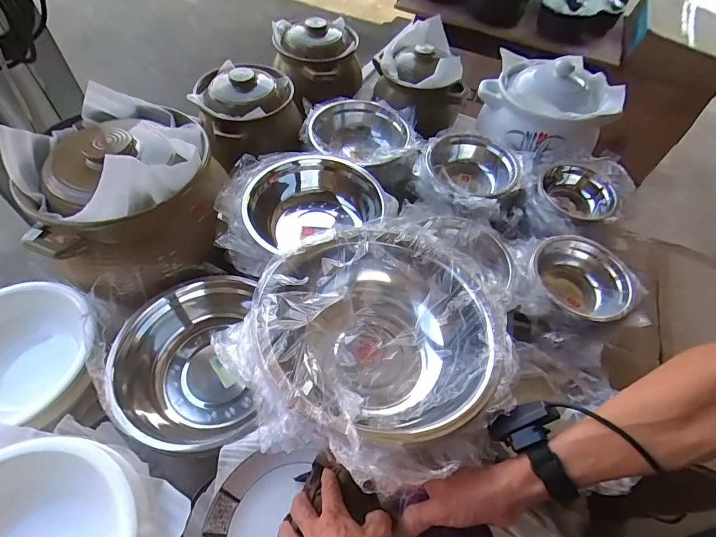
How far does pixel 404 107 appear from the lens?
0.91 meters

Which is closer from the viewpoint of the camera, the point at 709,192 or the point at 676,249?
the point at 676,249

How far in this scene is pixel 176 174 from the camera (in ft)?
1.87

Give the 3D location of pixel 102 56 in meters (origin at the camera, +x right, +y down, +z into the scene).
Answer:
(-1.218, -1.013, 1.844)

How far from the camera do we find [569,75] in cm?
82.0

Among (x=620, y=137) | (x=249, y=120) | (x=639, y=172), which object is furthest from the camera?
(x=639, y=172)

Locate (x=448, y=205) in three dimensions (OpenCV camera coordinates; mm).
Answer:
(179, -124, 764)

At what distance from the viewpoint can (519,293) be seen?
2.138ft

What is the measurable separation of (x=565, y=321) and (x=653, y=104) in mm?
1182

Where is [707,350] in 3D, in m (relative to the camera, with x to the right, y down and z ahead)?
(0.316, 0.074, 0.349)

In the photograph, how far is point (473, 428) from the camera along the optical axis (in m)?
0.39

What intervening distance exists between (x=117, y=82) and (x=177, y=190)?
1.83 meters

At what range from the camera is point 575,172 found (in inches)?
31.62

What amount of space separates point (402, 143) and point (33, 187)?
68.1 centimetres

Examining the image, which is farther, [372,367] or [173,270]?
[173,270]

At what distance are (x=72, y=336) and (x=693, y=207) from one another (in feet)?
7.62

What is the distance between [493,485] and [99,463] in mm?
431

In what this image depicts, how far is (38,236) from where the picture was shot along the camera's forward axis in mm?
553

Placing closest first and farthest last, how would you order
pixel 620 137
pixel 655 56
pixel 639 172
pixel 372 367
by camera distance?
pixel 372 367
pixel 655 56
pixel 620 137
pixel 639 172

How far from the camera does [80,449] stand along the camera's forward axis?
0.44m

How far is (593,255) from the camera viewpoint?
70.0 cm

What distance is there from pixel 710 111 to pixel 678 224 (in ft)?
1.59
